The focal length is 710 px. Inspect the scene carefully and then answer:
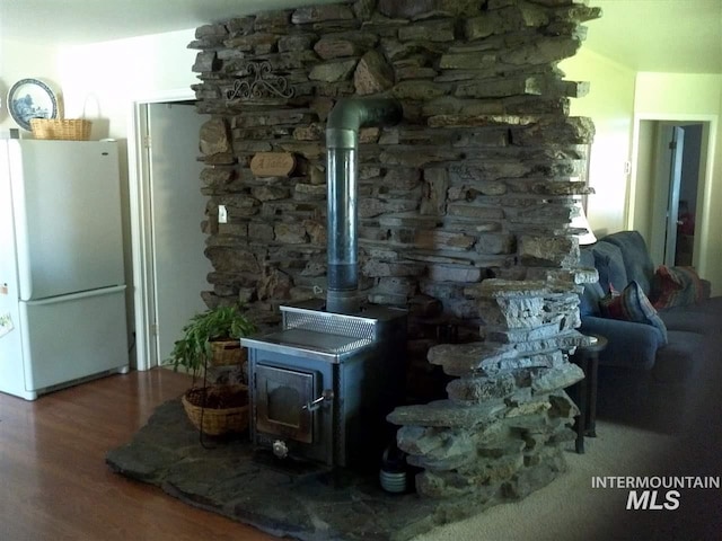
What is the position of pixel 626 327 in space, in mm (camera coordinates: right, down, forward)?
(1336, 286, 3590)

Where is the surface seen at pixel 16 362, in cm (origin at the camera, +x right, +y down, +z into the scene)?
(-201, 54, 417)

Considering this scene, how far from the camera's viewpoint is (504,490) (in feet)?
9.58

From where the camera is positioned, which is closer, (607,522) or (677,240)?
(607,522)

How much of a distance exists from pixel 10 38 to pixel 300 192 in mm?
2160

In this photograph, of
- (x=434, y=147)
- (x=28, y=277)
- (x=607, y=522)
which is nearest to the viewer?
(x=607, y=522)

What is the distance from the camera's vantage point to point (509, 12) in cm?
306

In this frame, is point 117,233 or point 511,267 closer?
point 511,267

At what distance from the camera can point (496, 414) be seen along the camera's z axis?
2910 millimetres

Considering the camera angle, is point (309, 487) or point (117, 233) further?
point (117, 233)

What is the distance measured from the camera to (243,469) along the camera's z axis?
10.2 ft

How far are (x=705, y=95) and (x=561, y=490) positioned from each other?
1880 mm

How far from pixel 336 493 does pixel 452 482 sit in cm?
48

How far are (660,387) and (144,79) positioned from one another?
3.41 meters

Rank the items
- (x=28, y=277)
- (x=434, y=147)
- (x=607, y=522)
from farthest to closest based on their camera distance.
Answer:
(x=28, y=277) → (x=434, y=147) → (x=607, y=522)

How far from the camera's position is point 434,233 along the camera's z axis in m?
3.39

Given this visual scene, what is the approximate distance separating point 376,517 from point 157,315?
253cm

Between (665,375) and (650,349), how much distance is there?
0.53 ft

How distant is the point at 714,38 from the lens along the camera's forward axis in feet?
10.7

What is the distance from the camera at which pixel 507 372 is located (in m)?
2.88

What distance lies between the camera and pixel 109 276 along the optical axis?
4.52 metres

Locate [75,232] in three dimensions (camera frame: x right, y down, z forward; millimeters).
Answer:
(-1715, -227, 4281)

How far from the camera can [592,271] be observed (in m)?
3.08
